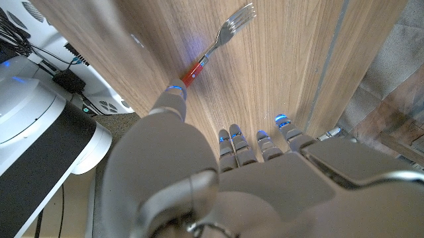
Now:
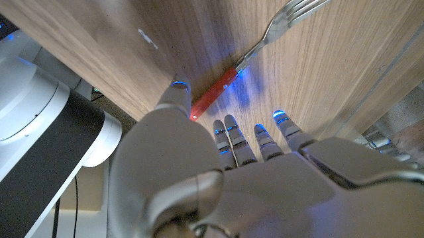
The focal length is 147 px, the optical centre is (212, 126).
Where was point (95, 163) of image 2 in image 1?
[83, 170]
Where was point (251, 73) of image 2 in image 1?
[213, 68]
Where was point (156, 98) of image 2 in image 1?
[144, 86]
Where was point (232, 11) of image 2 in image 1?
[191, 24]
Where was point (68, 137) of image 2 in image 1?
[62, 141]
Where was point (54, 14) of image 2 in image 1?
[80, 24]
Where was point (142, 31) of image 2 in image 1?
[133, 35]
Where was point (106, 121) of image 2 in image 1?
[98, 129]
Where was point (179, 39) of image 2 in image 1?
[158, 41]
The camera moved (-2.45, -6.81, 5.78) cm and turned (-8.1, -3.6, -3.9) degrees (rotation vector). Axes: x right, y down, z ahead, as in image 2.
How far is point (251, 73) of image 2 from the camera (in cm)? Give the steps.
Match in image 1: (213, 68)
Lens distortion: small, but non-square pixels can throw off triangulation
Estimated depth ≈ 18.9 cm
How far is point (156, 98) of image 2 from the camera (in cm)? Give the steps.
Match in image 1: (144, 86)
Lens distortion: small
Without the rotation = (144, 86) rotated by (8.1, 3.6, 3.9) degrees = (155, 60)
Disparity in y = 60 − 98 = -38 px
Pixels from centre = 60 − 126 = -66 px
Depth = (focal length × move down − pixels from centre × move ahead) / disparity = (147 × (-6.81) − (-66) × 5.78) / (-38) = (-1001.07 − (-381.48)) / (-38) = -619.59 / (-38) = 16.3 cm
